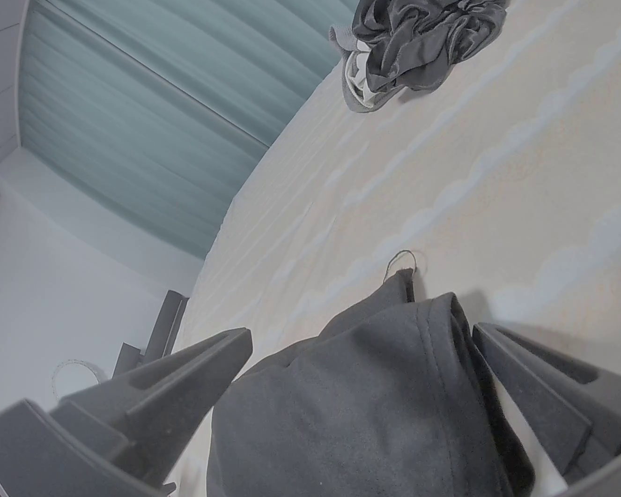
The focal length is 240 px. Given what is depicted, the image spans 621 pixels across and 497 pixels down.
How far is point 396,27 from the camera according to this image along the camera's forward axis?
167 millimetres

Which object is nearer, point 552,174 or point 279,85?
point 552,174

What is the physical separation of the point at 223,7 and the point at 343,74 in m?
1.33

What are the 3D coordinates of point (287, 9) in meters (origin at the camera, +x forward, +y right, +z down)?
(0.923, -0.182, -1.233)

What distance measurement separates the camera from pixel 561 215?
0.07 meters

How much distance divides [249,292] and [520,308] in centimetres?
35.9

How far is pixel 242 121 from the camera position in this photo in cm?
146.5

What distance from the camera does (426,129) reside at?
17.2cm

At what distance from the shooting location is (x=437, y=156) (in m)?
0.15

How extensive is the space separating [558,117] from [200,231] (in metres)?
2.56

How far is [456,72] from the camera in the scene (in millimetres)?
163

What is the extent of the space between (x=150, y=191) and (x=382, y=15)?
237.3 cm

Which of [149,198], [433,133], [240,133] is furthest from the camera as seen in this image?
[149,198]

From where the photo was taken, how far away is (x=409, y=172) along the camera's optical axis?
0.17m

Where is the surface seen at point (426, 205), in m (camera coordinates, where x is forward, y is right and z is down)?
(0.142, 0.074, -0.026)

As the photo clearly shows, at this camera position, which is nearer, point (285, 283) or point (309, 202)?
point (285, 283)

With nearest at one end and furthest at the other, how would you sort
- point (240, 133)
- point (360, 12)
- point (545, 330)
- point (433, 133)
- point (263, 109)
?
point (545, 330), point (433, 133), point (360, 12), point (263, 109), point (240, 133)

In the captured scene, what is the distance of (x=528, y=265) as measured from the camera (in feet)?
0.25

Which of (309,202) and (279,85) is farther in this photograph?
(279,85)

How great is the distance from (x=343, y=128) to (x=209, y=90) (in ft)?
4.66

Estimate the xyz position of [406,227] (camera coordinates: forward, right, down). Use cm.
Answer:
(15.1, 6.3, -1.3)

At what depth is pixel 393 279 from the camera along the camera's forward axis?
12.8 centimetres

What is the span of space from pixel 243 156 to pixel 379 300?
5.803 ft
